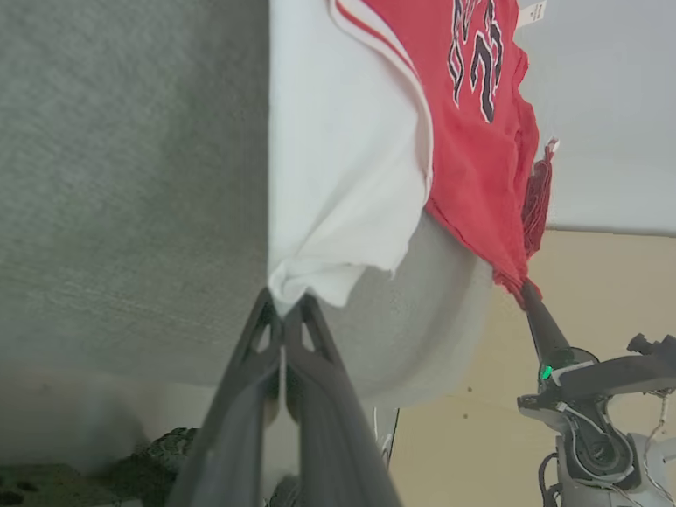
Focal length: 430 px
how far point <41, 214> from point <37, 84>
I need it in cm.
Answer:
~3.3 centimeters
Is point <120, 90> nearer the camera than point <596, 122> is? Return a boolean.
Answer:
True
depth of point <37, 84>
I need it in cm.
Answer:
About 9.8 centimeters from the camera.
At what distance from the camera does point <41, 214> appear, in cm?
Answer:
Roughly 10.4 centimeters.
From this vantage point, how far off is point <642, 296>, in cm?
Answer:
That's 129.3 centimeters.
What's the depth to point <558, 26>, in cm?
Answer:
It's about 78.8 centimeters away.
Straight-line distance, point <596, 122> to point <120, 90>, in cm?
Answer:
Somewhere around 110.0 centimeters.
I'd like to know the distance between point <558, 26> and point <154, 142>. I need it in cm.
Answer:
85.8 centimeters or so.
